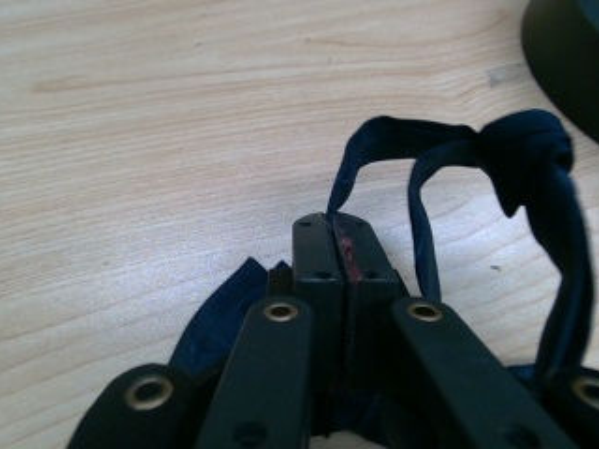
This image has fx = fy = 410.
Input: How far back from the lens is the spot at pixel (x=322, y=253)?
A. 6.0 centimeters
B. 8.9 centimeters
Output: B
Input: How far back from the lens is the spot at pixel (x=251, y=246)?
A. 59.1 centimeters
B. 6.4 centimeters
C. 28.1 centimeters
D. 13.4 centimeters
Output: D
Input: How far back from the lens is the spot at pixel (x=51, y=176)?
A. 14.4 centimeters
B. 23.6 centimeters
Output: A
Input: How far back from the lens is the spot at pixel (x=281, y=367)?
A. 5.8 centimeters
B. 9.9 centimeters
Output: A
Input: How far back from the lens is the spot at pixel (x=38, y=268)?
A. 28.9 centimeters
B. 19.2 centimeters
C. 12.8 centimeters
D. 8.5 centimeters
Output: C
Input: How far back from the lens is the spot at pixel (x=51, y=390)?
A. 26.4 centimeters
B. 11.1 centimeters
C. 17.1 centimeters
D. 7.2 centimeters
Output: B
